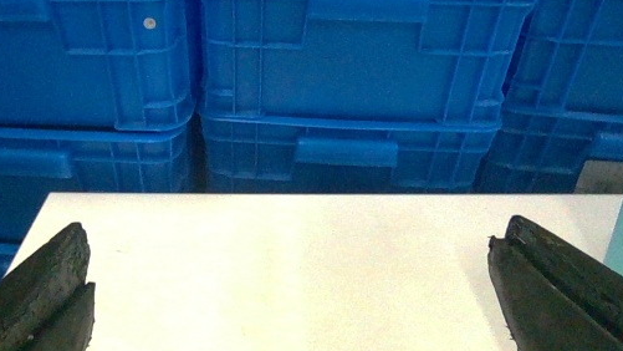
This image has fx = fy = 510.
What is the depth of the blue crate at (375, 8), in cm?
46.0
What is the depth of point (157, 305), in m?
0.38
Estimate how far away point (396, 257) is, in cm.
42.7
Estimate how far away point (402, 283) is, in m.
0.40
